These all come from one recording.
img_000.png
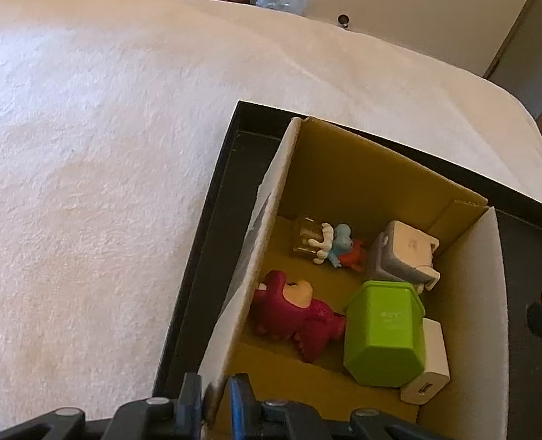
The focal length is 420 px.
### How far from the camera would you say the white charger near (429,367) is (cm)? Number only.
22.3

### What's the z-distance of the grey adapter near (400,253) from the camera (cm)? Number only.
26.6

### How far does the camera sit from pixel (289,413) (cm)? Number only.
9.3

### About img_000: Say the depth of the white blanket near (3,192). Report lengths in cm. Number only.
28.3

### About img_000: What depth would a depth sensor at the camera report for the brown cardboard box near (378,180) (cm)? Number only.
26.8

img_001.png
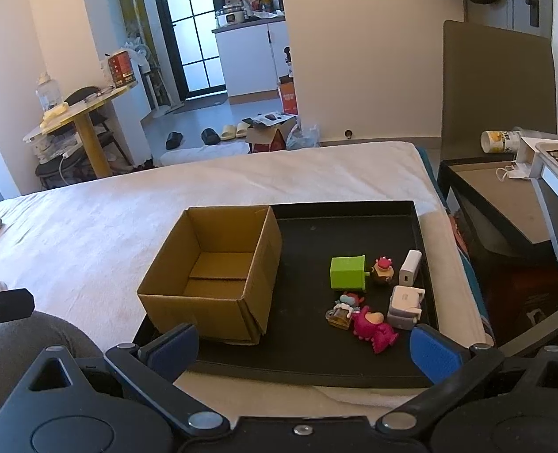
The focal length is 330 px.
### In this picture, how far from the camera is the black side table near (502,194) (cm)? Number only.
59.3

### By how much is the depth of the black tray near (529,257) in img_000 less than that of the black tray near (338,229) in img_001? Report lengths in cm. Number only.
19.1

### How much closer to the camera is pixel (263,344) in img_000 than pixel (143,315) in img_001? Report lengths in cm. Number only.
24.1

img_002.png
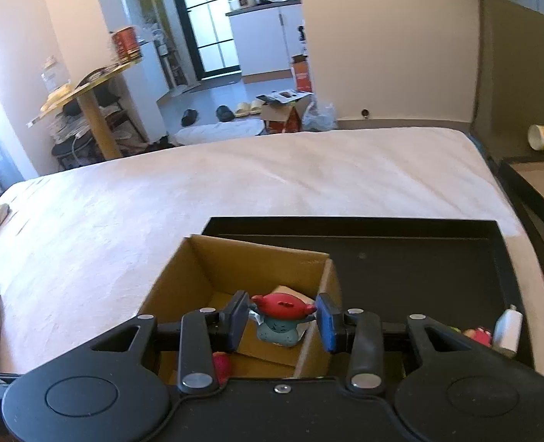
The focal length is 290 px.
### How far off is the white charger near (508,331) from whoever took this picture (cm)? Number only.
18.7

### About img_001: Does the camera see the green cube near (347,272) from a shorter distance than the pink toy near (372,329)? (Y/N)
N

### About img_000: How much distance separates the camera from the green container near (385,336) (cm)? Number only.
21.9

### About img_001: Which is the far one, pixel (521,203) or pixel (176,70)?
pixel (176,70)

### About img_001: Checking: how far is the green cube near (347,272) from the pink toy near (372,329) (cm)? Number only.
8.7

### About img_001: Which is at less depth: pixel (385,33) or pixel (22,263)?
pixel (22,263)

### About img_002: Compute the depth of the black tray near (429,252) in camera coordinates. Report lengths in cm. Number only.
31.3

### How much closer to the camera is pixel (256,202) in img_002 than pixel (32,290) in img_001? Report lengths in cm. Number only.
13.8

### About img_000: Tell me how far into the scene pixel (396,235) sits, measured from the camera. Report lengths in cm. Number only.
27.4

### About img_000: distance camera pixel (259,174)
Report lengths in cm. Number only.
34.7

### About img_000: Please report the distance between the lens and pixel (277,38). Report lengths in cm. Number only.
51.4

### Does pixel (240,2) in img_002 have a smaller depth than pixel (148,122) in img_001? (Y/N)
Y

